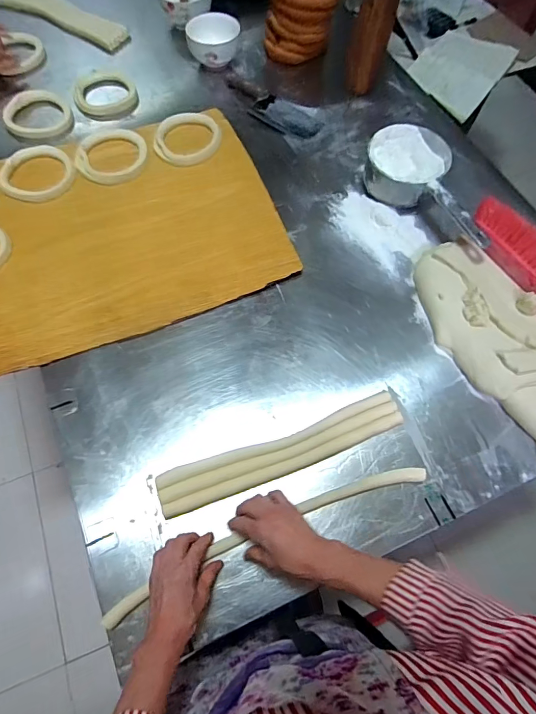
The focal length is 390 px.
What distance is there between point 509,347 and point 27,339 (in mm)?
843

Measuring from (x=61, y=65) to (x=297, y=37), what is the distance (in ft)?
2.056

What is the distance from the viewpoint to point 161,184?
0.882 m

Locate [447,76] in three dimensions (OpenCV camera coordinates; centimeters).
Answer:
(60.8, -95.2, 142.6)

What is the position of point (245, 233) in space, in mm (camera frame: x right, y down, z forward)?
(-49, -250, 824)

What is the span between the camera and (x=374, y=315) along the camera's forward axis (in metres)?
0.760

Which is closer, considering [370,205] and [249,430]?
[249,430]

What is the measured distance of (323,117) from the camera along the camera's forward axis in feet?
3.330

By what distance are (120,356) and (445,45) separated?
62.22 inches

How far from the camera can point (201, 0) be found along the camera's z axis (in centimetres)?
111.9

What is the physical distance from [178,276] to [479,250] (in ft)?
1.908

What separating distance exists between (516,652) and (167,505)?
0.440 meters

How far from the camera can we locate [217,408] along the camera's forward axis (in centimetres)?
66.0

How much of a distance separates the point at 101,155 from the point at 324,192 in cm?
50.9

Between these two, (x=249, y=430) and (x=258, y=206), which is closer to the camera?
(x=249, y=430)

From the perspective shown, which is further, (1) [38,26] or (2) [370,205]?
(1) [38,26]

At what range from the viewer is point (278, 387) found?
681 millimetres

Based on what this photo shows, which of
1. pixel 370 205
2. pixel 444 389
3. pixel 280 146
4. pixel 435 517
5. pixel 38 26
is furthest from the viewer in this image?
pixel 38 26

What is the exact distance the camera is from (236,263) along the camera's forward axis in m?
0.788

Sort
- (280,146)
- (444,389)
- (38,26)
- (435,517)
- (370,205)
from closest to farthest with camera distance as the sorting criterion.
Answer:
1. (435,517)
2. (444,389)
3. (370,205)
4. (280,146)
5. (38,26)

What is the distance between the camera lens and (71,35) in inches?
44.93

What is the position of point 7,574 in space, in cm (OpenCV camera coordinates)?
(-86.5, 72.2, 123.6)

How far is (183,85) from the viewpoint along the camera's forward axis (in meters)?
1.073
